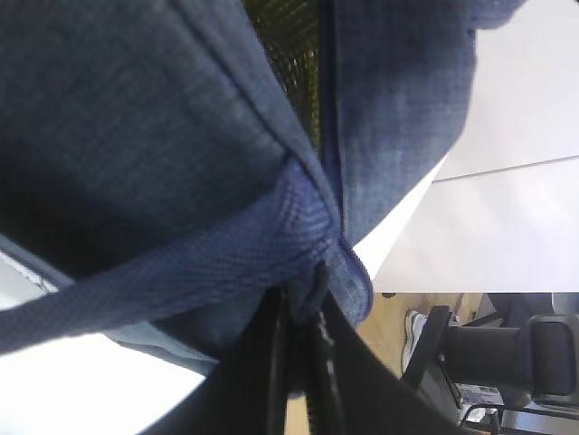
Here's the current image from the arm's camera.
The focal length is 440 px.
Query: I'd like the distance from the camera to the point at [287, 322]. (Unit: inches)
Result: It's 4.0 inches away.
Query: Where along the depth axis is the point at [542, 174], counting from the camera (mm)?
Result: It's about 925 millimetres away.
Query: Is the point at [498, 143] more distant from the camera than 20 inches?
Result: Yes.
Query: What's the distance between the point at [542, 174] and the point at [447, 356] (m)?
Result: 0.549 metres or so.
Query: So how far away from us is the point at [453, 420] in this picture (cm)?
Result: The camera is 55.6 centimetres from the point at [453, 420].
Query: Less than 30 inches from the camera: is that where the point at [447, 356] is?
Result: Yes.
